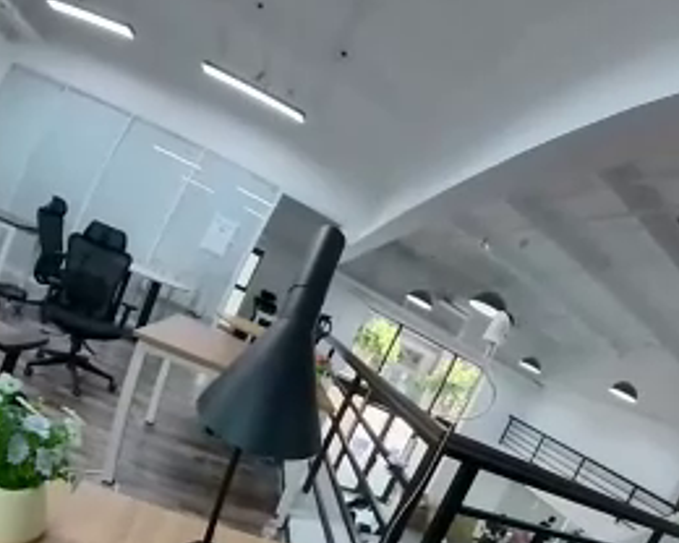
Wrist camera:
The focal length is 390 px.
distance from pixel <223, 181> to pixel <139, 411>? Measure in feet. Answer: 11.1 feet
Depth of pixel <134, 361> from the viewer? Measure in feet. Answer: 6.1 feet
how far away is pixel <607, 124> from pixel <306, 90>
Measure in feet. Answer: 14.4 feet
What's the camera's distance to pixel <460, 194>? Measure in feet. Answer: 7.8 feet
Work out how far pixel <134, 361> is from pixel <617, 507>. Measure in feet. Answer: 7.7 feet
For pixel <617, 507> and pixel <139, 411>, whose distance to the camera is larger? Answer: pixel <139, 411>
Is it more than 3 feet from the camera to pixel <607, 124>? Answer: yep
